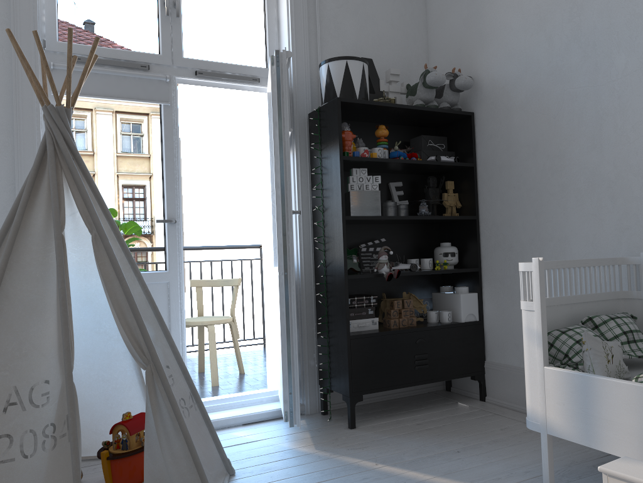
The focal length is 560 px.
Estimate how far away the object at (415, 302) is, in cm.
323.3
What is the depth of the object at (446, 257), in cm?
331.0
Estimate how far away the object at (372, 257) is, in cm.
320.6
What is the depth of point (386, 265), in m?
2.872
